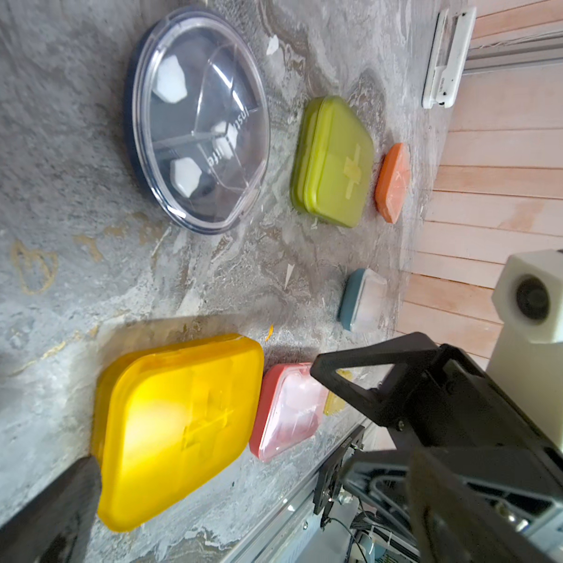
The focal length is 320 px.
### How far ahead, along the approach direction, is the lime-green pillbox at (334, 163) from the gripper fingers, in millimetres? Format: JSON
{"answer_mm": 157}

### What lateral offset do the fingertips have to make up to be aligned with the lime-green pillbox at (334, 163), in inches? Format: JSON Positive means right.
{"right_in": 2.1}

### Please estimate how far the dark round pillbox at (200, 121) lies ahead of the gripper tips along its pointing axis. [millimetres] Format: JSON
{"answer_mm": 81}

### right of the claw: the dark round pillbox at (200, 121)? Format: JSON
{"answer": false}

